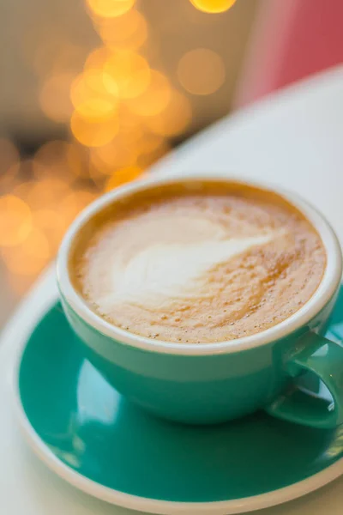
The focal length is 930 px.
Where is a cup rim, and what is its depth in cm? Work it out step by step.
Position in the image: (216, 346)
Endpoints: (59, 274), (339, 274)
Apparent size = 339 - 59 = 280 px
Physical size ≈ 9.3 cm
Distance = focal length · physical size / apparent size = 930 · 9.3 / 280 = 30.9 cm
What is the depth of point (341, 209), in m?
0.412
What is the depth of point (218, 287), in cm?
32.2
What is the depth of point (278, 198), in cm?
36.1
